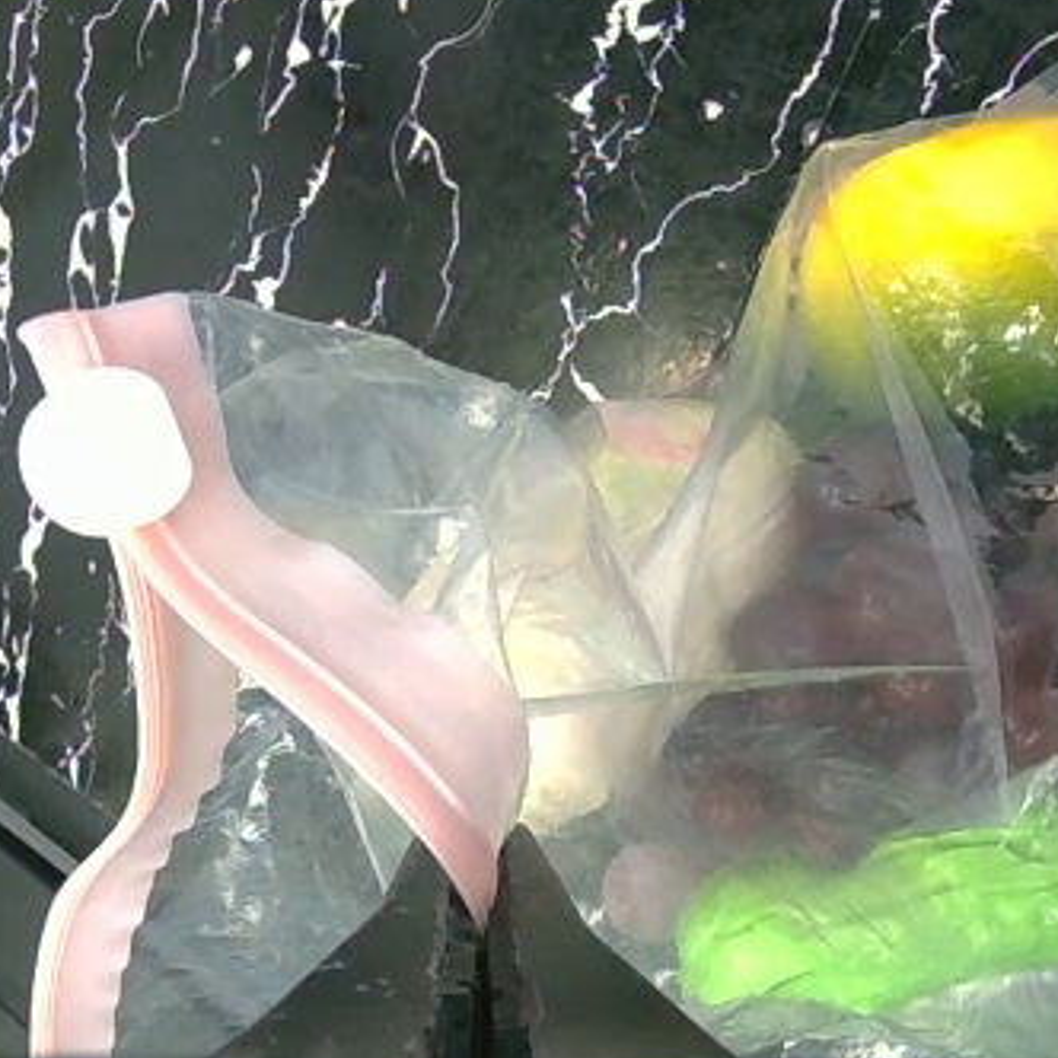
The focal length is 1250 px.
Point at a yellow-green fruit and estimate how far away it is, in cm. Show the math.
Position in the image: (1005, 250)
Opposite edges: (947, 133), (1038, 405)
Apparent size = sqrt((1038 - 947)^2 + (405 - 133)^2) = 287 px
True size ≈ 5.5 cm
Distance from the camera = focal length * true size / apparent size = 1250 * 5.5 / 287 = 24.0 cm
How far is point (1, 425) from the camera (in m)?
0.45
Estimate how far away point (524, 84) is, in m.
0.34
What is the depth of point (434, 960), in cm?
9.9
